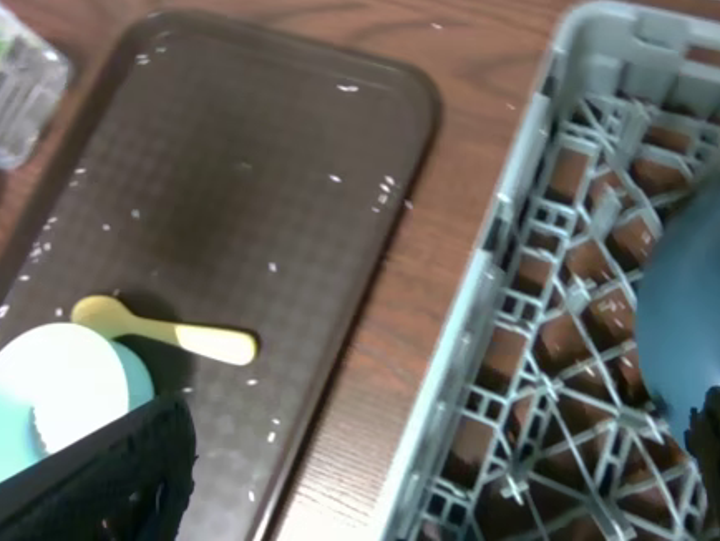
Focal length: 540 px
What's the remaining forward stroke to the yellow spoon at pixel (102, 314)?
[1] 16.9 centimetres
[2] 10.2 centimetres
[3] 28.0 centimetres
3
Q: lateral offset of the light blue cup at pixel (68, 375) from the end effector's fingertips.
[1] right: 27.3 centimetres
[2] left: 27.3 centimetres
2
What's the approach distance from the fingertips to the light blue cup at pixel (68, 375)?
[1] 55.5 centimetres
[2] 36.8 centimetres
[3] 24.4 centimetres
3
How far sideways must you move the gripper to be aligned with the yellow spoon?
[1] right: 26.0 centimetres
[2] left: 26.0 centimetres
2
